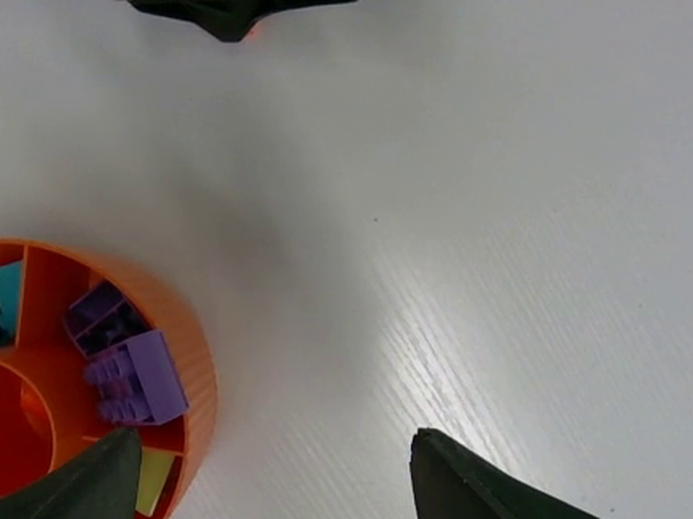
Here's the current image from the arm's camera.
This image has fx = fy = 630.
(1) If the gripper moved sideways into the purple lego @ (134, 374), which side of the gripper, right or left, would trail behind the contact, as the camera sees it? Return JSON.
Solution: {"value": "right"}
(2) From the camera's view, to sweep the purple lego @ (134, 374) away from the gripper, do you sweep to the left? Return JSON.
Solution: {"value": "yes"}
